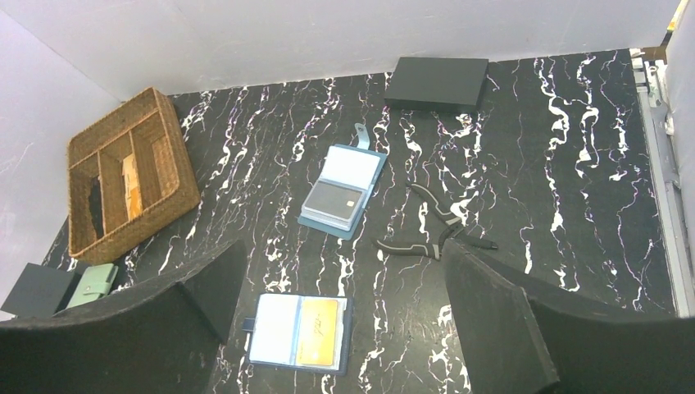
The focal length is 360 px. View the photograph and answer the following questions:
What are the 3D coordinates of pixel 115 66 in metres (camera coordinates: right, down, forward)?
(-0.561, -0.322, 0.847)

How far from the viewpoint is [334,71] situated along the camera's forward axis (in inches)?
28.69

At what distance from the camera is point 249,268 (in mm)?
590

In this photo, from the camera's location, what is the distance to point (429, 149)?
58.2 cm

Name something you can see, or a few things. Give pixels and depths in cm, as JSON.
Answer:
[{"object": "pale card", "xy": [274, 328], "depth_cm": 51.5}, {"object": "orange credit card", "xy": [318, 331], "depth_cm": 49.5}]

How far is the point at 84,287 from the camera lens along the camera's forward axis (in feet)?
2.15

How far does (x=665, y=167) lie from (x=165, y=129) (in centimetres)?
84.1

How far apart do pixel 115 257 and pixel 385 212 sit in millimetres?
538

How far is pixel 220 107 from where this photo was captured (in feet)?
2.65

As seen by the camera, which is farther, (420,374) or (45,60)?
(45,60)

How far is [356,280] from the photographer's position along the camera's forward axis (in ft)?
1.72

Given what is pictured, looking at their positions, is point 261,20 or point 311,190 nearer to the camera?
point 311,190

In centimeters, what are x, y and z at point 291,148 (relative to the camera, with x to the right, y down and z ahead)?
(-10.9, -9.9, 68.1)

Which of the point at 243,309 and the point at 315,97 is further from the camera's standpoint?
the point at 315,97

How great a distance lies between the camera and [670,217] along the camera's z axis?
1.415ft

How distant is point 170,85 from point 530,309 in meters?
0.97

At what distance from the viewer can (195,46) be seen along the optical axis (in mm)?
739

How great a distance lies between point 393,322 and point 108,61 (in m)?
0.87
